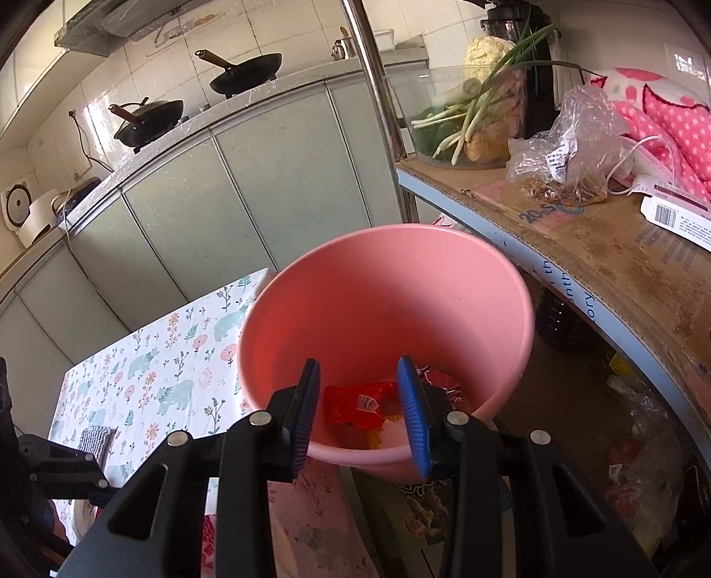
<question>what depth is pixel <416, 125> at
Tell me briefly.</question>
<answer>Roughly 36 cm.</answer>
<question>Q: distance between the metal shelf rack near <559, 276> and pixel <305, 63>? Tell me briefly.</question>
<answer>Straight line: 148 cm.</answer>
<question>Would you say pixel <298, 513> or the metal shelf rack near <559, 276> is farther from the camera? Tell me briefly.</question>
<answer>The metal shelf rack near <559, 276> is the more distant one.</answer>
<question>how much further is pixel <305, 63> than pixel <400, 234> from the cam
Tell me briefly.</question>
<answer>79 cm.</answer>
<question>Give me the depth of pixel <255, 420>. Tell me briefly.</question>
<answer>Around 7 cm.</answer>
